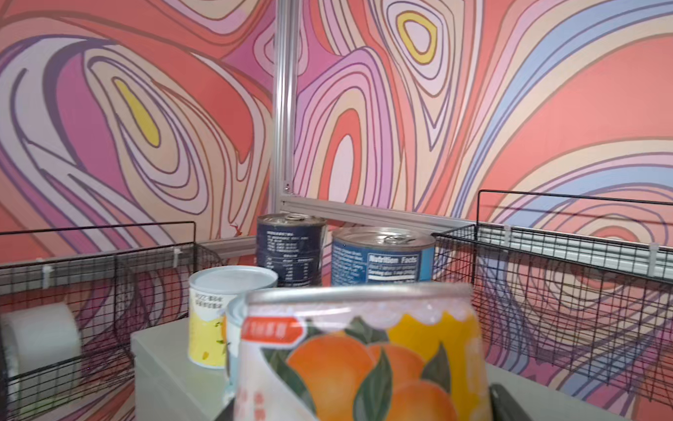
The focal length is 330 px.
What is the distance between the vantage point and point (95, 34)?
50.1 cm

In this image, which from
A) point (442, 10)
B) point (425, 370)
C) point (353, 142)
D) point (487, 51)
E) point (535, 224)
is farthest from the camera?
point (353, 142)

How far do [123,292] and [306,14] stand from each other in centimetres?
58.6

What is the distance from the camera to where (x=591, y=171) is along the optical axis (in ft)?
1.281

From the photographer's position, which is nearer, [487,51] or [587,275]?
[587,275]

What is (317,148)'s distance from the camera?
0.698m

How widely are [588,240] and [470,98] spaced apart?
0.254 meters

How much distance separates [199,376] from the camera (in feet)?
0.909

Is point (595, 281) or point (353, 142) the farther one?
point (353, 142)

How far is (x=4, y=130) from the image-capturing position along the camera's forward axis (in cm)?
44.7

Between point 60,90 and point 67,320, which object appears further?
point 60,90

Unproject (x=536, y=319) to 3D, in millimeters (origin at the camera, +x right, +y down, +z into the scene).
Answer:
(282, 143, 433)

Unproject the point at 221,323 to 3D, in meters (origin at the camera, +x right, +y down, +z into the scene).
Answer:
(-0.092, 0.087, 0.282)

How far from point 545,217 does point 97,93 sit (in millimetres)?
647

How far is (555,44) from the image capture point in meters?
0.416

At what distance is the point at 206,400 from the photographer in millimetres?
249

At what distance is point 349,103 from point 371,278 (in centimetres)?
47.3

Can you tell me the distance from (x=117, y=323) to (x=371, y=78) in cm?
55.3

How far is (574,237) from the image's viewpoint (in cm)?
36.4

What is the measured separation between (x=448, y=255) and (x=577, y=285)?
0.180 meters

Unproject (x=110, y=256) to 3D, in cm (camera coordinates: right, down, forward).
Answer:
(-31.7, 6.2, 51.0)

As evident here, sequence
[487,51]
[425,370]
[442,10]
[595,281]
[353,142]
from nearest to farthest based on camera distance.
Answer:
1. [425,370]
2. [595,281]
3. [487,51]
4. [442,10]
5. [353,142]

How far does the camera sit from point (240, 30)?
0.656 metres
